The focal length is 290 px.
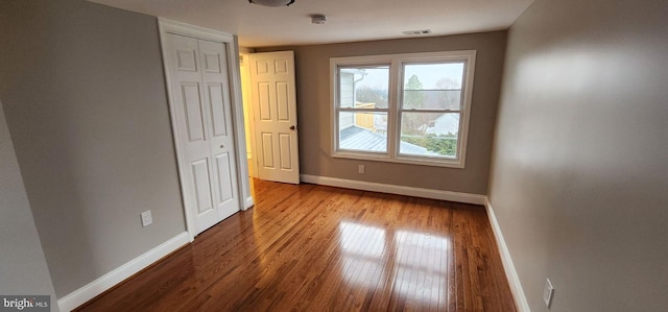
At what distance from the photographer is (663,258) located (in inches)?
30.8

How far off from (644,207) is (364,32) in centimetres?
280

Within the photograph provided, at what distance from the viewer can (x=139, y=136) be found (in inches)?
89.5

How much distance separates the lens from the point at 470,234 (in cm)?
289

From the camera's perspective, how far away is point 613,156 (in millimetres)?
1029

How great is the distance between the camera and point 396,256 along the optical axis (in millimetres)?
2531

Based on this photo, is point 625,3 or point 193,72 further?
point 193,72

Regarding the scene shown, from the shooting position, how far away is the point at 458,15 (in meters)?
2.41

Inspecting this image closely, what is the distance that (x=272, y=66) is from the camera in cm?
409

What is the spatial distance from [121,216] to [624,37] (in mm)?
3038

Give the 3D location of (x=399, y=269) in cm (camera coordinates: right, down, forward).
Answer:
(53, 93, 233)

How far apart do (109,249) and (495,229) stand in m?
3.36

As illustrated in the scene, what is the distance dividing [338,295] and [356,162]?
234 centimetres

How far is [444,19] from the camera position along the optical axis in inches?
100

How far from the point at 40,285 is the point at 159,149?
49.7 inches

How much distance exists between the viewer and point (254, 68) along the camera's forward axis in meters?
4.20

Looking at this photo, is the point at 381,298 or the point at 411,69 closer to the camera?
the point at 381,298

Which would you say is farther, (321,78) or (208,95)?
(321,78)

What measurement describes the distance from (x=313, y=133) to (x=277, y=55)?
3.96 feet

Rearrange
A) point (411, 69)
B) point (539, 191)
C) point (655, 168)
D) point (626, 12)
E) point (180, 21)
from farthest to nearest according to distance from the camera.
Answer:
1. point (411, 69)
2. point (180, 21)
3. point (539, 191)
4. point (626, 12)
5. point (655, 168)

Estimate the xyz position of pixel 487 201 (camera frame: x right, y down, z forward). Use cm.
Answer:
(184, 55, 342)

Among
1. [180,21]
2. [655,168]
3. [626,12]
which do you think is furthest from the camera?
[180,21]

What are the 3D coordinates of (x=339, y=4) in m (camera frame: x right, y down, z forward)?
(0.04, -1.09, 2.06)
